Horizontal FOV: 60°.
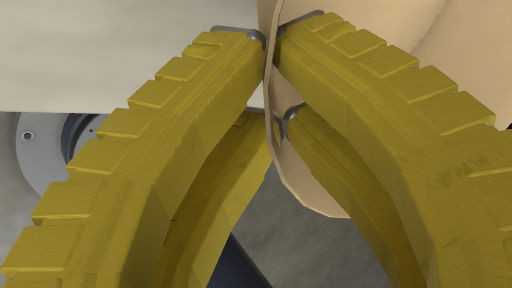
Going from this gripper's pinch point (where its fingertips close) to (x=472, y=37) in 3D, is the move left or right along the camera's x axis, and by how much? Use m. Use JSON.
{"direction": "right", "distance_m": 0.109}

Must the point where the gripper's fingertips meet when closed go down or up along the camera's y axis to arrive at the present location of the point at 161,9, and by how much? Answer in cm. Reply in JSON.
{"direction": "up", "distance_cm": 5.2}

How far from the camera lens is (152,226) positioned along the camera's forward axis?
0.291 ft

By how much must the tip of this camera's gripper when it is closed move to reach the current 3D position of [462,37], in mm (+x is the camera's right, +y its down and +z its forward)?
(105, -38, 95)

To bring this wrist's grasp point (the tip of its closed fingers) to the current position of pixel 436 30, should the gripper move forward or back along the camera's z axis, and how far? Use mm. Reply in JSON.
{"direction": "forward", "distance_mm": 98}

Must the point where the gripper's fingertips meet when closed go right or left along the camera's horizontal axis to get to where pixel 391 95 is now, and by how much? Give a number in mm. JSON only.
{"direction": "right", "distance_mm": 22}

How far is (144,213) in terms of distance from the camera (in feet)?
0.280

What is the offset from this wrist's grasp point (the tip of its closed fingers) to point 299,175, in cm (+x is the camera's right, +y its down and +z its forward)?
(1.0, 3.1, 2.7)

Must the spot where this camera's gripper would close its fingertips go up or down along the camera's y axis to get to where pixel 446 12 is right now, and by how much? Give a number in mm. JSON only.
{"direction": "up", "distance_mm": 52}

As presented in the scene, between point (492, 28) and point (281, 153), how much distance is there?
15.5 cm

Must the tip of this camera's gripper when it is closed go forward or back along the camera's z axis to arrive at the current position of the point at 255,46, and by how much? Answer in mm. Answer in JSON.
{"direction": "back", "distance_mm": 20}

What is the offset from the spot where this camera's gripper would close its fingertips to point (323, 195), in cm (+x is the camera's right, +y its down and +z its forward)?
(2.2, 4.1, 4.2)

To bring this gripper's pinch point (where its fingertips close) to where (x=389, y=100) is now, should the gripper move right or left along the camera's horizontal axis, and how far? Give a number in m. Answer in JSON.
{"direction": "right", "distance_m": 0.022}

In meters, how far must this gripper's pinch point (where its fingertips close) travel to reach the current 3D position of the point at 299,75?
0.029

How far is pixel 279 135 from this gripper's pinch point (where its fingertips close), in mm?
17

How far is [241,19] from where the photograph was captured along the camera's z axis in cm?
26.4

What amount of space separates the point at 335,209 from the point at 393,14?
0.104 meters

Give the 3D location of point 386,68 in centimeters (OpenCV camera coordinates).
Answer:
(3.0, -1.7, 10.2)

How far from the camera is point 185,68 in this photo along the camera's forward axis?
118 millimetres
